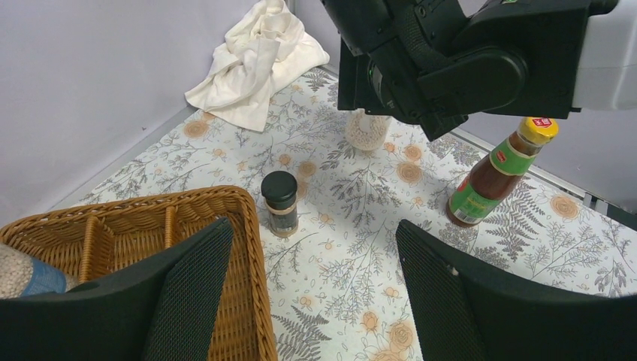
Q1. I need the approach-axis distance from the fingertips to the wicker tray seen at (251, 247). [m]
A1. Roughly 0.099 m.

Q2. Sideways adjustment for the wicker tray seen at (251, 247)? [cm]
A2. 7.6 cm to the left.

